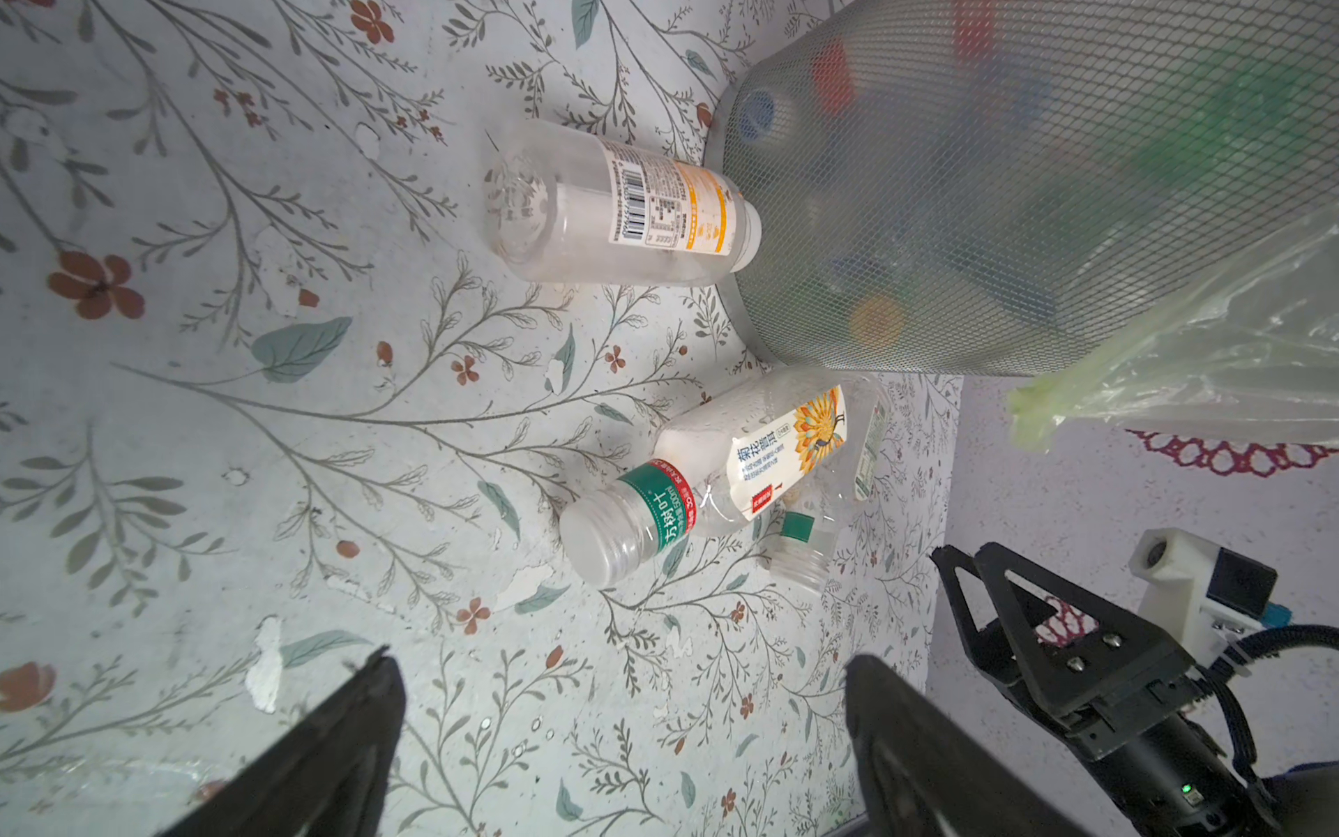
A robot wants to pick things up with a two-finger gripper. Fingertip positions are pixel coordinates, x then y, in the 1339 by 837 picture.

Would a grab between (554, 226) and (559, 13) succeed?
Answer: No

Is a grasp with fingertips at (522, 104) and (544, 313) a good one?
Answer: No

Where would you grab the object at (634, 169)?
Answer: [[610, 320], [615, 128]]

